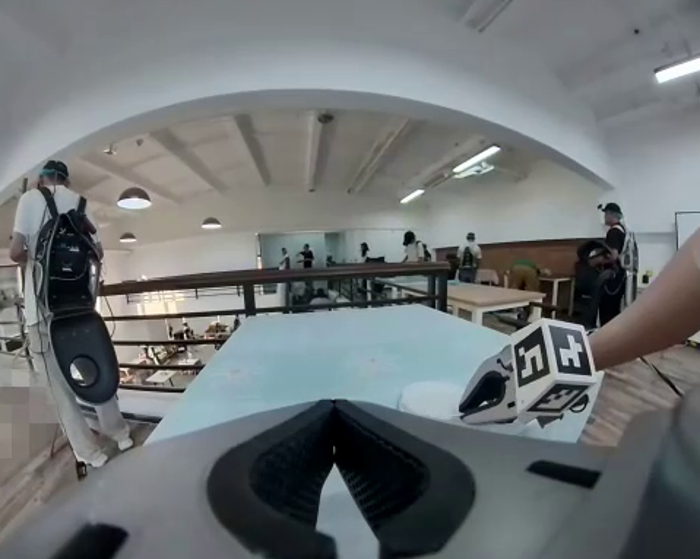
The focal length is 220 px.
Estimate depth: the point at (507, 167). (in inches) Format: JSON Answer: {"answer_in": 146}
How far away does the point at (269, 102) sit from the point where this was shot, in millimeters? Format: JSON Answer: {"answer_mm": 1209}
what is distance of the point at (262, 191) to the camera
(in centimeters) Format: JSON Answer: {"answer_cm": 564}
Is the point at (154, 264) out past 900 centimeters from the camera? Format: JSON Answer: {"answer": false}
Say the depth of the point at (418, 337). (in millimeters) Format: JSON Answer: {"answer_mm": 760}
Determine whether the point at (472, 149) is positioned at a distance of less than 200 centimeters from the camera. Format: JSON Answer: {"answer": false}
